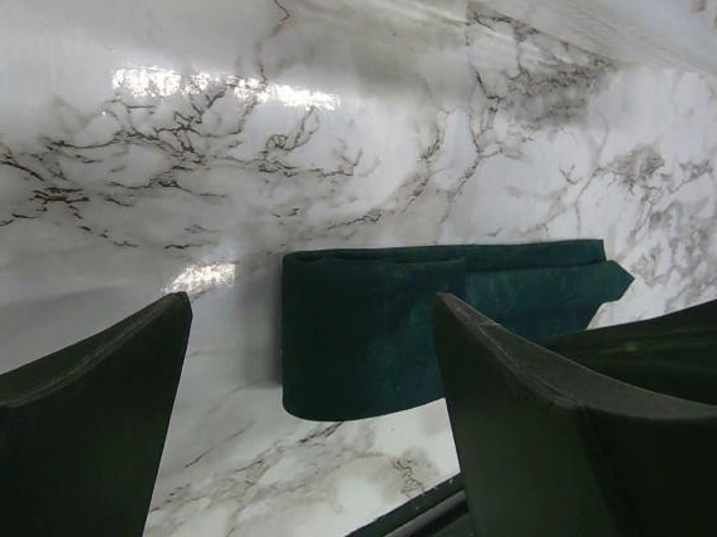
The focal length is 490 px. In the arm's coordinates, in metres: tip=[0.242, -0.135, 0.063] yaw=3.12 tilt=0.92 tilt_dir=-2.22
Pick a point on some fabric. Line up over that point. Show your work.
Fabric: at (357, 345)
Where the gripper would land: (229, 272)
Gap right in the image: about 0.032 m
Gap up in the image: about -0.025 m
Image right, in the arm's axes = (cos(yaw), sin(yaw)) = (cos(3.12), sin(3.12)) = (-1.000, 0.022)
Image up, in the arm's axes = (-sin(yaw), cos(yaw)) = (-0.022, -1.000)
Move = gap right * image right + gap up * image up = 0.032 * (-1.000, 0.022) + (-0.025) * (-0.022, -1.000) = (-0.031, 0.026) m
New position = tip + move = (0.242, -0.135) + (-0.031, 0.026) = (0.211, -0.109) m
Distance to move = sqrt((-0.031)^2 + 0.026^2) = 0.040 m
Already lined up (within 0.02 m)? 0.040 >= 0.02, so no
